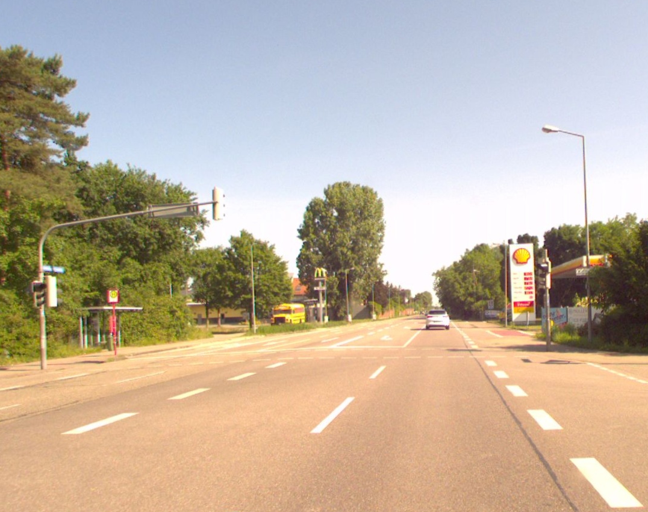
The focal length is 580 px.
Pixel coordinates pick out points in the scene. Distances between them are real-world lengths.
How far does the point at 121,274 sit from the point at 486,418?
39.8 metres

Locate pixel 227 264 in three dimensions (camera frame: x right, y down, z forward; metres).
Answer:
(-9.08, 1.08, 61.19)

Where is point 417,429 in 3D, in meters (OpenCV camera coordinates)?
(1.20, 2.17, 7.13)

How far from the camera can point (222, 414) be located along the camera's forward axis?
899 centimetres

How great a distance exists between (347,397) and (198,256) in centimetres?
5738

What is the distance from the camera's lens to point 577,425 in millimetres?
6942

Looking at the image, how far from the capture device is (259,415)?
28.7 ft

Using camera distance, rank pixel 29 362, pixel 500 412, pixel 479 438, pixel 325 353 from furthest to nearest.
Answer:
pixel 29 362
pixel 325 353
pixel 500 412
pixel 479 438

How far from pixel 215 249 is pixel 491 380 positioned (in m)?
59.4

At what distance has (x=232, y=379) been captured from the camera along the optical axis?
13.9 m

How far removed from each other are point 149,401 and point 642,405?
8318mm

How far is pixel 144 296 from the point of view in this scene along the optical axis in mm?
43778

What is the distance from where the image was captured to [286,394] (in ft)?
35.7

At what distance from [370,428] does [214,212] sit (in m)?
16.7

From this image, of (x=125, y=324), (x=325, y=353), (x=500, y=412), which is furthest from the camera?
(x=125, y=324)

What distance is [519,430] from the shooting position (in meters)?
6.78

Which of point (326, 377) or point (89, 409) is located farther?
point (326, 377)

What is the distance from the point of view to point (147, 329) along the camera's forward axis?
40.6m

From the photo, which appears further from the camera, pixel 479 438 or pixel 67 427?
pixel 67 427

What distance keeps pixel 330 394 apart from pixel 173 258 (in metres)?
48.4

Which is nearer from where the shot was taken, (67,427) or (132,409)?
(67,427)

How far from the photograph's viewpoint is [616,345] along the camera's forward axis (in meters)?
19.3

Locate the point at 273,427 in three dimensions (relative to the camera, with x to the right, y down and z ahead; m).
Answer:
(-0.61, 2.25, 7.75)
